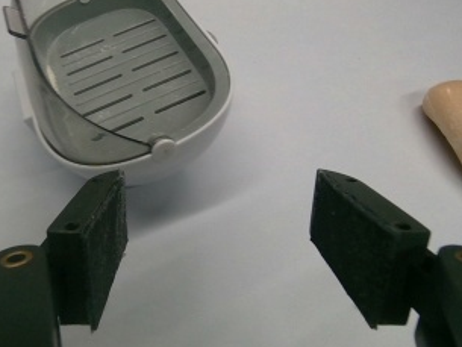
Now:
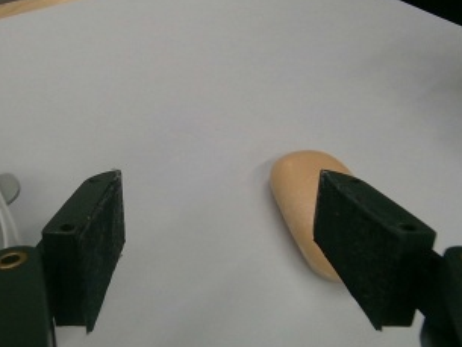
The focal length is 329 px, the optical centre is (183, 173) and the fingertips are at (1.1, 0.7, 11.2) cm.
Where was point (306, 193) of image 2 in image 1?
out of view
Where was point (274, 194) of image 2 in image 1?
[431, 115]
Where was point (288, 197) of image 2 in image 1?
[455, 114]
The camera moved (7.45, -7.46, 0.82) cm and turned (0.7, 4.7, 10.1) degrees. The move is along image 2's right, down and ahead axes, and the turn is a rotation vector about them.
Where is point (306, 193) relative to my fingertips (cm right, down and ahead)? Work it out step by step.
Match in image 1: out of view, so can't triangulate
Depth ≈ 20.4 cm
Right of the camera = (x - centre x) * depth / focal length = (306 - 183) * 20.4 / 329 = 7.6 cm
Down from the camera = (y - centre y) * depth / focal length = (193 - 173) * 20.4 / 329 = 1.2 cm
Offset = (right, down, depth) - fingertips = (7.6, 1.2, 20.4) - (1.1, 0.7, 11.2) = (6.5, 0.5, 9.2) cm
Between the fingers? no
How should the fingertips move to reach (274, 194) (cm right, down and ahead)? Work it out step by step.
Match in image 1: (431, 115)
Lens distortion: small
Corrected for the turn = (431, 115) rotated by (-0.7, -4.7, -10.1) degrees = (378, 84)
Disparity in y = 84 - 194 = -110 px
Pixels from centre = 84 - 173 = -89 px
Depth = (focal length * move down - pixels from centre * move ahead) / disparity = (329 * (-7.46) - (-89) * 0.82) / (-110) = (-2454.34 - (-72.98)) / (-110) = -2381.36 / (-110) = 21.6 cm
Right of the camera = (x - centre x) * depth / focal length = (274 - 183) * 21.6 / 329 = 6.0 cm
Down from the camera = (y - centre y) * depth / focal length = (194 - 173) * 21.6 / 329 = 1.4 cm
Offset = (right, down, depth) - fingertips = (6.0, 1.4, 21.6) - (1.1, 0.7, 11.2) = (4.9, 0.7, 10.4) cm
Between the fingers? no
